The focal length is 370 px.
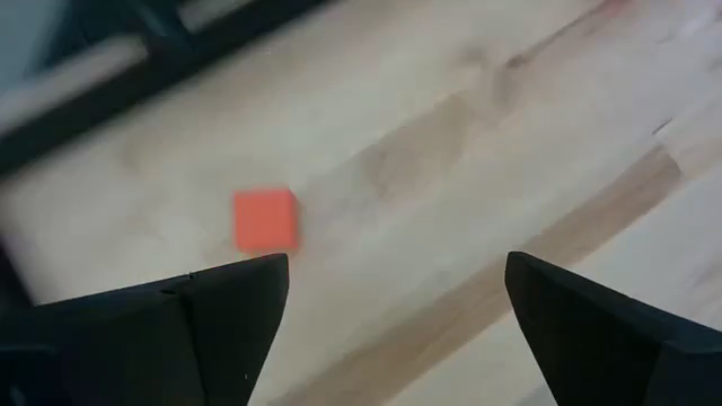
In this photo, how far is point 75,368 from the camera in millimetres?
38

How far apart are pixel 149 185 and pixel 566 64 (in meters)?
0.282

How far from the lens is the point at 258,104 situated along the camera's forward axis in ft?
0.762

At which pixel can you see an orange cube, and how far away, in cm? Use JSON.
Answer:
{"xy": [265, 220], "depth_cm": 19.5}

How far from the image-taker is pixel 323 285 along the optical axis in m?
0.221

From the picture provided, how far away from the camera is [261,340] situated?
0.281 ft

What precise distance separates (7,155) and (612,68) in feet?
1.274

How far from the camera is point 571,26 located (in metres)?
0.249

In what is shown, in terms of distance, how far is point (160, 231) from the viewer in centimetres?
22.0

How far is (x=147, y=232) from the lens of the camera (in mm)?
220

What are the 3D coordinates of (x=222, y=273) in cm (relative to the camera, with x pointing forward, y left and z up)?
(8.3, 3.2, -1.5)

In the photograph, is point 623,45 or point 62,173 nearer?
point 62,173

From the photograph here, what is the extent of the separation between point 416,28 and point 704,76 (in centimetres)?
20.1

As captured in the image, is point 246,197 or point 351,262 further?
point 351,262

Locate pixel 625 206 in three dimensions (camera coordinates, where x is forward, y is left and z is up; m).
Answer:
(0.235, -0.169, 0.000)

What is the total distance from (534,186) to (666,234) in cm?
9.1

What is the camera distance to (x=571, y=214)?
9.15 inches

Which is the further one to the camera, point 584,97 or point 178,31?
point 584,97
